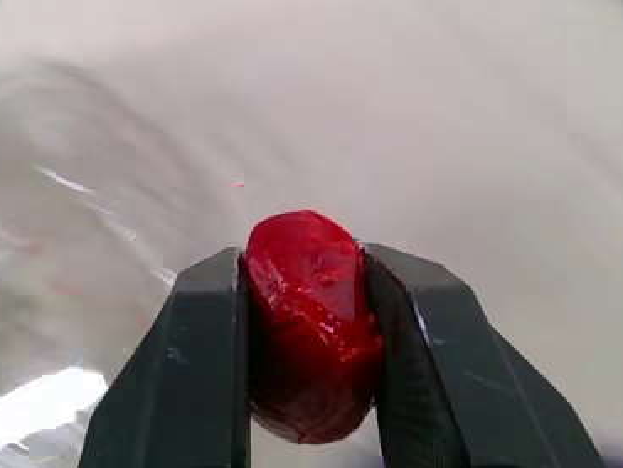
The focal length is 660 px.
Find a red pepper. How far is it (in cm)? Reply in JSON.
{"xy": [317, 344], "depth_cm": 8.0}
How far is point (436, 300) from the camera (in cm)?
7.5
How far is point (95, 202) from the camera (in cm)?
32.2
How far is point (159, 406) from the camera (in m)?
0.064
